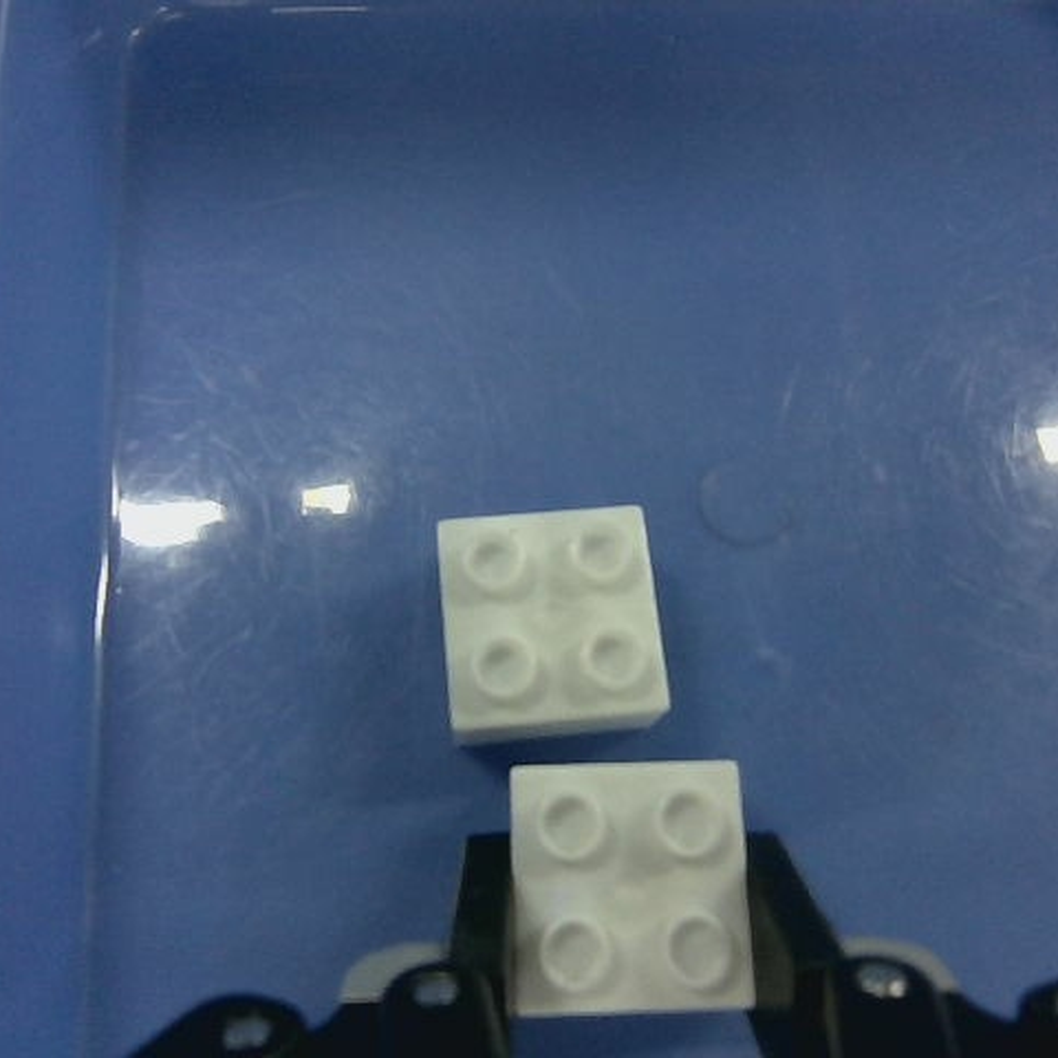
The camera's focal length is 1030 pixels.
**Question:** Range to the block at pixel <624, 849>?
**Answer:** 14.2 cm

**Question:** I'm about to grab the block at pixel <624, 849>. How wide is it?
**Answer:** 3.1 cm

